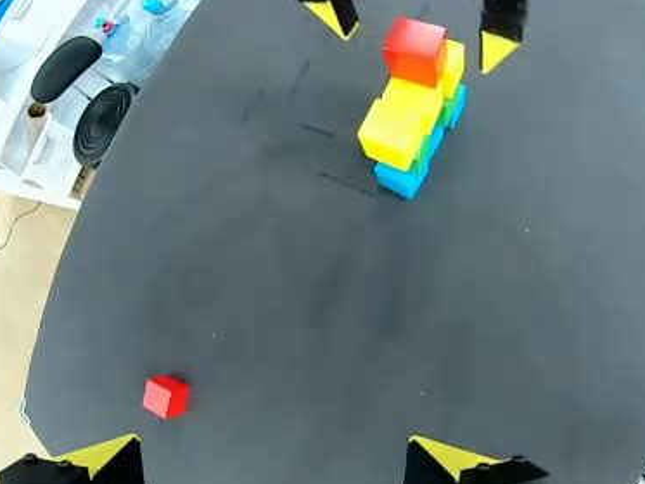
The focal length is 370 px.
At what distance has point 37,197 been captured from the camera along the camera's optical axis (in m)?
1.160

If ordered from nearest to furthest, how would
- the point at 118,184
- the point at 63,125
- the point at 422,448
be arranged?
the point at 422,448 → the point at 118,184 → the point at 63,125

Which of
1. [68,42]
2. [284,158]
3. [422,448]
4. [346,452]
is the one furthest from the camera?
[68,42]

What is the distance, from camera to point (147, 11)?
0.928 m

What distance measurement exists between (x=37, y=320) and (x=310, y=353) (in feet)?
6.092

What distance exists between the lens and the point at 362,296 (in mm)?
282

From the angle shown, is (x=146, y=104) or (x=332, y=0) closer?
(x=332, y=0)

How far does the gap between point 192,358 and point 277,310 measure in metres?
0.098

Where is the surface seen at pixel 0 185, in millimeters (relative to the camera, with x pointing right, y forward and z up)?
(-1197, 983, 290)

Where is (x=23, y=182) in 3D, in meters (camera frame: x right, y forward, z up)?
(-1.223, 1.140, 0.322)

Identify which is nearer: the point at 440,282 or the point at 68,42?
the point at 440,282

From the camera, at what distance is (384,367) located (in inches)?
10.45

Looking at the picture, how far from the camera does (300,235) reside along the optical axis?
1.004 ft

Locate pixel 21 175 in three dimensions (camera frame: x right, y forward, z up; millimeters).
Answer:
(-1177, 1085, 338)

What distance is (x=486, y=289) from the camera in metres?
0.257

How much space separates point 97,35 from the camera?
3.465 ft

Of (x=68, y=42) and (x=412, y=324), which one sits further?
(x=68, y=42)

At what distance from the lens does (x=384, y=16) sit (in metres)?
0.329

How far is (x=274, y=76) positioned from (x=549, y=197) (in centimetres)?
27.8

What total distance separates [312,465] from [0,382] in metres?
2.383

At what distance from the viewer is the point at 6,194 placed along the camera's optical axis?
1.757 metres

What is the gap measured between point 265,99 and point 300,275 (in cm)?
18.2

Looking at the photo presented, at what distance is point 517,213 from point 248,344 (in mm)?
251
